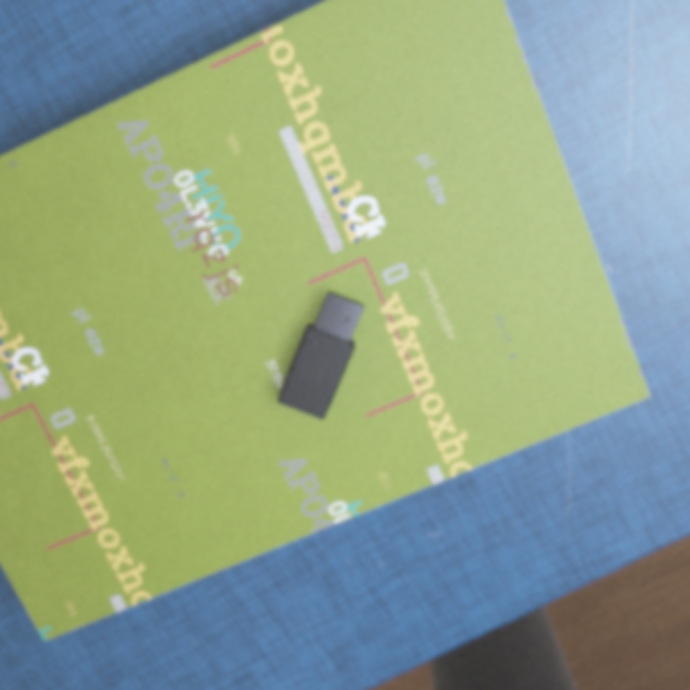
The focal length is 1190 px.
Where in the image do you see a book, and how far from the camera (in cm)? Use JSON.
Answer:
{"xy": [205, 271], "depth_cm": 36.8}

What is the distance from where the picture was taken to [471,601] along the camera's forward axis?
1.408ft

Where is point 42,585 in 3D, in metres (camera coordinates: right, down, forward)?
(-0.102, 0.081, 0.392)

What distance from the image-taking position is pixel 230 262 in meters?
0.368

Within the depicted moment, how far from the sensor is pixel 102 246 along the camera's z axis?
366 millimetres

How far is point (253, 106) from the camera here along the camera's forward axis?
357 millimetres

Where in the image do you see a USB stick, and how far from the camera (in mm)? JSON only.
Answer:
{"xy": [322, 356], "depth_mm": 367}

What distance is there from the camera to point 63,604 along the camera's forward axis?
0.394 m

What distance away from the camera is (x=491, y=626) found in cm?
43.1

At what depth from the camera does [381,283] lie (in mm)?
370

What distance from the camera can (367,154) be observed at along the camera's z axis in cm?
36.1

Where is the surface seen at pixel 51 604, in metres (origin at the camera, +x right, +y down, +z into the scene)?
(-0.099, 0.087, 0.394)
